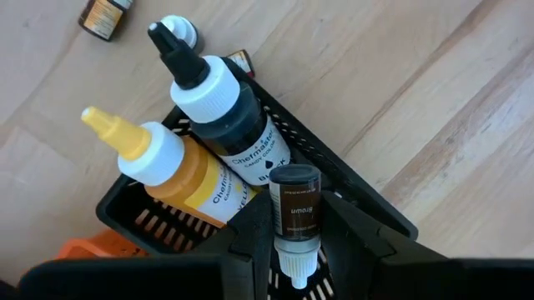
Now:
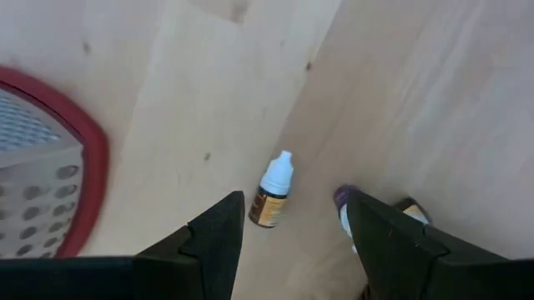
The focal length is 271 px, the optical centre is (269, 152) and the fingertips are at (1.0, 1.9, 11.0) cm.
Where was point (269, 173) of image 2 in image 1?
out of view
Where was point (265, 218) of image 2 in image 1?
[92, 21]
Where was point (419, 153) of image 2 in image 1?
out of view
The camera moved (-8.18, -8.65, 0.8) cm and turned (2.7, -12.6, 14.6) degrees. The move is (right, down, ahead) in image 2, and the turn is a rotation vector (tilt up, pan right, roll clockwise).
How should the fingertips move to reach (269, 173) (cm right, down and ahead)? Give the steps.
In image 1: out of view, so can't triangulate
Depth ~ 15.9 cm
Right of the camera = (x - centre x) * depth / focal length = (269 - 269) * 15.9 / 271 = 0.0 cm
Down from the camera = (y - centre y) * depth / focal length = (173 - 152) * 15.9 / 271 = 1.2 cm
Offset = (right, down, depth) - fingertips = (0.0, 1.2, 15.9) - (1.0, 1.9, 11.0) = (-1.0, -0.7, 4.9) cm
Between the fingers? no
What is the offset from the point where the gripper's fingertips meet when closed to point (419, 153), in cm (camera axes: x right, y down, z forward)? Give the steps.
In image 1: out of view, so can't triangulate
Depth ~ 15.7 cm
Right of the camera = (x - centre x) * depth / focal length = (419 - 269) * 15.7 / 271 = 8.7 cm
Down from the camera = (y - centre y) * depth / focal length = (153 - 152) * 15.7 / 271 = 0.1 cm
Offset = (right, down, depth) - fingertips = (8.7, 0.1, 15.7) - (1.0, 1.9, 11.0) = (7.7, -1.8, 4.7) cm
Between the fingers? no
